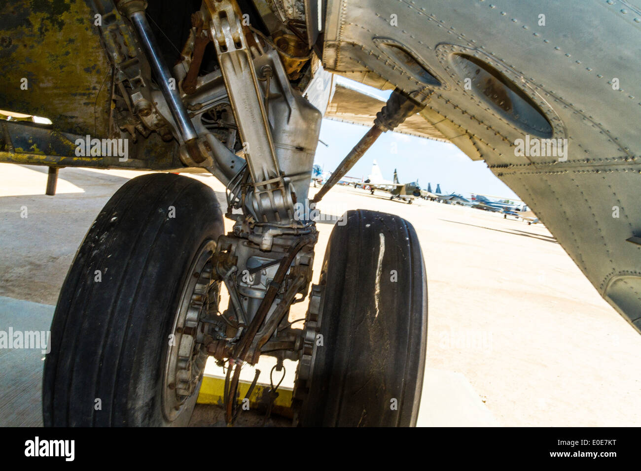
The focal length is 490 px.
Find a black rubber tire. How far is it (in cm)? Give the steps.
Pixel: (127, 304)
Opposite edges: (81, 425), (173, 176)
Size in pixels = √((173 - 81)² + (425 - 176)²) = 265 px
Actual size ≈ 86.6 cm
Depth = focal length · actual size / size in pixels = 490 · 86.6 / 265 = 160.1 cm
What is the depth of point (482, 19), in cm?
115.6
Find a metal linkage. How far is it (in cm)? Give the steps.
Pixel: (379, 127)
Opposite edges: (313, 200), (409, 97)
Size in pixels = √((409 - 313)² + (200 - 97)²) = 141 px
Actual size ≈ 57.3 cm
Depth = focal length · actual size / size in pixels = 490 · 57.3 / 141 = 199.1 cm
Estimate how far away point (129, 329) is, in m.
1.548
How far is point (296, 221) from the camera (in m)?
1.857
